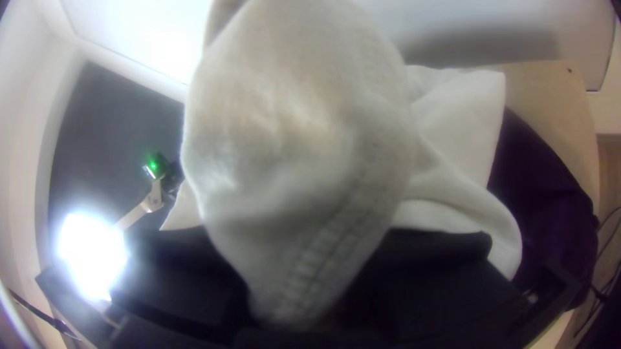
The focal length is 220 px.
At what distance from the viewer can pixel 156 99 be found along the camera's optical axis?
1472mm

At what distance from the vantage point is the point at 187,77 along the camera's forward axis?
104.9 cm

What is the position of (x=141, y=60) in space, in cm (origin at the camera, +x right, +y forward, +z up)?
(-95.3, 90.3, 49.3)

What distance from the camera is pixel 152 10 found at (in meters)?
0.496

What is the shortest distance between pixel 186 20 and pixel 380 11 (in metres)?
0.591

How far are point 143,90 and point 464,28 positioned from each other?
200.5 centimetres

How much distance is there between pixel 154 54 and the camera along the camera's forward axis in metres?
0.822

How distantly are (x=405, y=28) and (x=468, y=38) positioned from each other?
0.156m

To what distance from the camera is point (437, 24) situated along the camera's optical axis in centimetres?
37.1

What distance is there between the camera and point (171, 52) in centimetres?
78.2

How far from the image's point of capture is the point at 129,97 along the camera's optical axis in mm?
1332

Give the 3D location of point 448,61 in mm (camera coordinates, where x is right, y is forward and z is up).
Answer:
(363, 472, 230)

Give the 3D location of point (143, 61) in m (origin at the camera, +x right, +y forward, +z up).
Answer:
(-0.930, 0.906, 0.486)

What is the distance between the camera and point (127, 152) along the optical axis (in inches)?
53.36

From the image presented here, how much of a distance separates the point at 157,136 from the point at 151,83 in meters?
0.457

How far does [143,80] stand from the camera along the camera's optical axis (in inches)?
48.94
